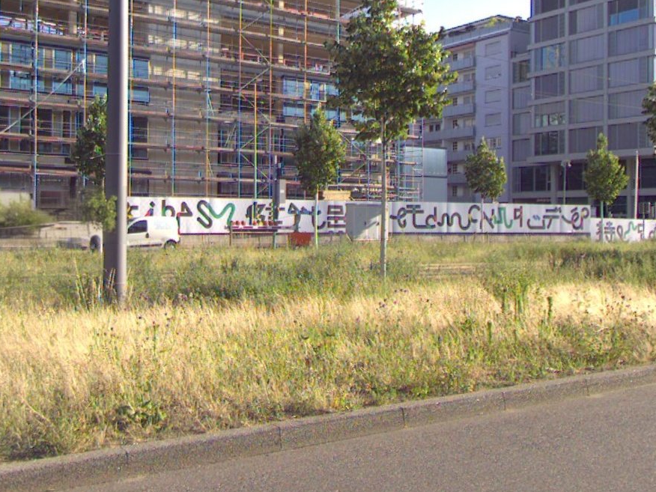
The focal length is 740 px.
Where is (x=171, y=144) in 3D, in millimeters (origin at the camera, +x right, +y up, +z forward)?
(-10602, 6620, 48831)

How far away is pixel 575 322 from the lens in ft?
30.2

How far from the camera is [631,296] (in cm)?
1080

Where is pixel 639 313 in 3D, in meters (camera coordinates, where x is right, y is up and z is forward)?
(3.61, -0.74, 9.39)

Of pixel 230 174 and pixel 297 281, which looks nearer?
pixel 297 281

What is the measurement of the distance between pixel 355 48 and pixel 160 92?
126ft

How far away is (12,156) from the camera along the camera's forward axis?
42780 mm

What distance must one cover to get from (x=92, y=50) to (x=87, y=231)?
1427 cm

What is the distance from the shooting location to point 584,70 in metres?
82.2

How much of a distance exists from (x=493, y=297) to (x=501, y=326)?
2.34 metres

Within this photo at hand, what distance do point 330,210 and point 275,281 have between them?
3733 cm

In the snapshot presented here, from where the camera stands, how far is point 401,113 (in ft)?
44.9

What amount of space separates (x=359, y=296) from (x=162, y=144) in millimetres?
40273

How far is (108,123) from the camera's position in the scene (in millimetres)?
10467

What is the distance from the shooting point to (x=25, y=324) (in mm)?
7762

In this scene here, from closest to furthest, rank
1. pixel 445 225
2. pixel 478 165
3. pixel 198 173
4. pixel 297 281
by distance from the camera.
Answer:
pixel 297 281 → pixel 478 165 → pixel 198 173 → pixel 445 225

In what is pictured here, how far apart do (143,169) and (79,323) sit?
138 feet

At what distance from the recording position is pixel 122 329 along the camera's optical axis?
8.23 m

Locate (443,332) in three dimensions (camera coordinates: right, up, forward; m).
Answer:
(1.26, -0.92, 8.63)

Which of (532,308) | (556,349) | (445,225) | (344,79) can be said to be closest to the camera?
(556,349)

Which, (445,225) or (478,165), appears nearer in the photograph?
(478,165)

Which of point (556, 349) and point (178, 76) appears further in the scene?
point (178, 76)

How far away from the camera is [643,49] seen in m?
77.1
